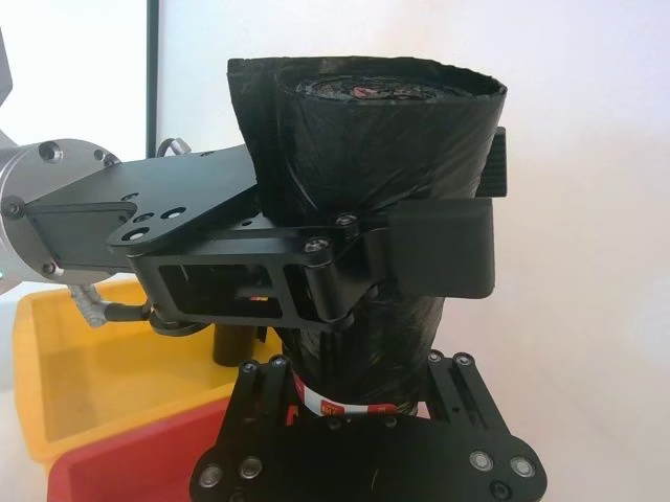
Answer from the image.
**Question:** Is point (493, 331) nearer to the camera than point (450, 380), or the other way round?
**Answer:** point (450, 380)

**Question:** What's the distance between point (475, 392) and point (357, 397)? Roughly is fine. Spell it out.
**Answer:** four centimetres

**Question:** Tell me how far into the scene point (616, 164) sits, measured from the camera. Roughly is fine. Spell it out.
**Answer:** twenty-two centimetres

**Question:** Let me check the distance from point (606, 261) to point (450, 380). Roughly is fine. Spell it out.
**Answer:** fifteen centimetres

